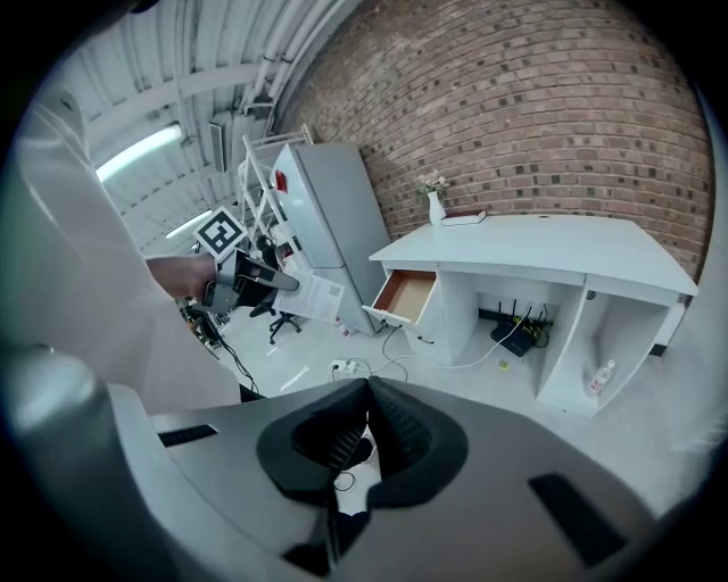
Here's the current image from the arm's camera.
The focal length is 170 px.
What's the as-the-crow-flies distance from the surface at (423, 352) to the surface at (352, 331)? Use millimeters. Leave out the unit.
836

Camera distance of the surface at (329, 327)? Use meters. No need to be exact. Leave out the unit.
2.01

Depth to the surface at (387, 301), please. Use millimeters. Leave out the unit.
991

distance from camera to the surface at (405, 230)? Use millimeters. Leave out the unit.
1447

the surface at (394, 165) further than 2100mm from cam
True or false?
false

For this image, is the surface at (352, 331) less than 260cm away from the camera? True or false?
true

